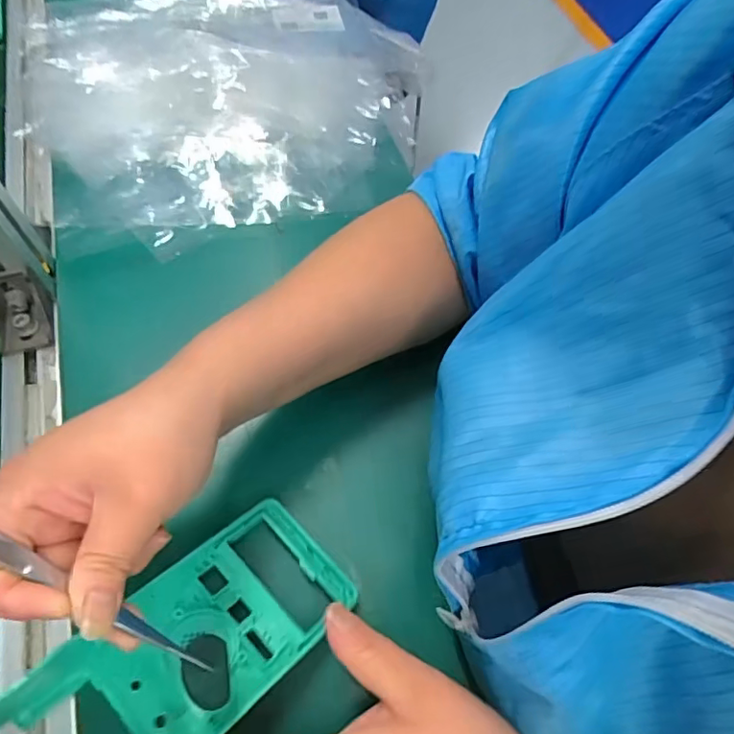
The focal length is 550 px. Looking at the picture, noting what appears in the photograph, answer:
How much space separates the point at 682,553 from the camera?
0.658 feet

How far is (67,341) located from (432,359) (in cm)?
28.2

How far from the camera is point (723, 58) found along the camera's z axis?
7.86 inches

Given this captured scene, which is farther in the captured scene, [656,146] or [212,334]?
[212,334]

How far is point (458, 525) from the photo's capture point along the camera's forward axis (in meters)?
0.203

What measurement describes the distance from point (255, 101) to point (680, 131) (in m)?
0.383

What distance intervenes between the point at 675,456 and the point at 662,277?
0.212 ft

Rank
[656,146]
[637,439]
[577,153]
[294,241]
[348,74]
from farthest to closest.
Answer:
[348,74] > [294,241] > [577,153] > [656,146] > [637,439]

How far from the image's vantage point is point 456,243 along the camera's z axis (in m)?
0.330

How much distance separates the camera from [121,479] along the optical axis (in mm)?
219

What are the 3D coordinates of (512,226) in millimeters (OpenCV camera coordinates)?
(79, -76, 294)

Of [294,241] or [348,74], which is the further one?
[348,74]

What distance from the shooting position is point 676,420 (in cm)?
18.8

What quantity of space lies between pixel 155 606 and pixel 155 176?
0.352m

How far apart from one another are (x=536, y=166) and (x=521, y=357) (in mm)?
108

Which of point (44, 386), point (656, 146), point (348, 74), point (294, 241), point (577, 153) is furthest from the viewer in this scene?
point (348, 74)

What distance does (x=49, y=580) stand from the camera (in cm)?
21.4

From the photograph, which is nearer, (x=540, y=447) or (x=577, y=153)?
(x=540, y=447)

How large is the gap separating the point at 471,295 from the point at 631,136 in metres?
0.137

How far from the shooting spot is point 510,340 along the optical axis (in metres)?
0.242

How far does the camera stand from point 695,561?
7.78 inches

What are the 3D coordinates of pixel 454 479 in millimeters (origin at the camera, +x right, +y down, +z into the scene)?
(35, 44, 215)

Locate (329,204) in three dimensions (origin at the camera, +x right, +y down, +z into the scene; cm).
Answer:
(-3.2, -13.9, 46.8)
